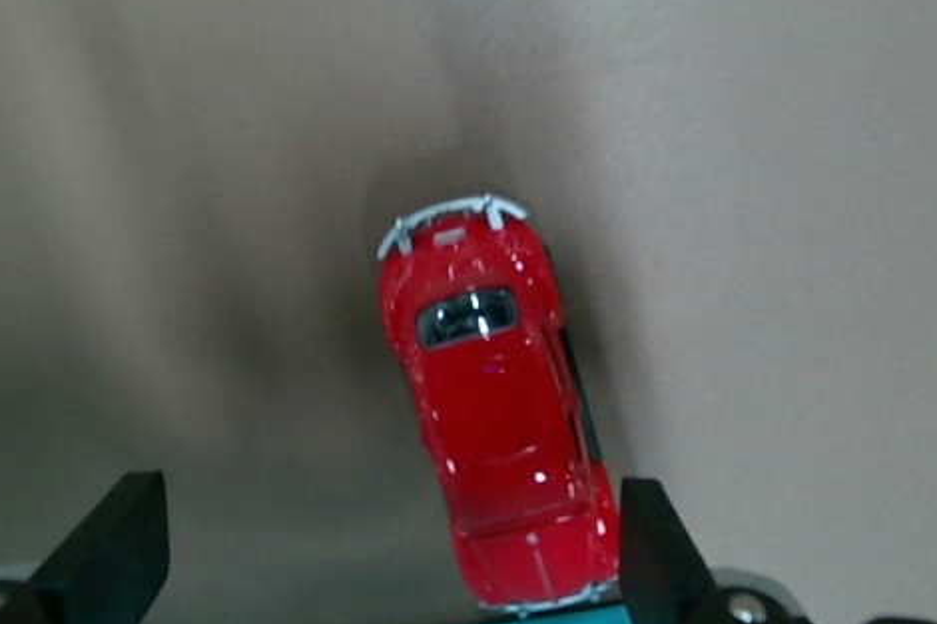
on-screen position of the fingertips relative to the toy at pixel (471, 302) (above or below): below
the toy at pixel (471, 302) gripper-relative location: right by 15 mm, up by 39 mm, forward by 16 mm
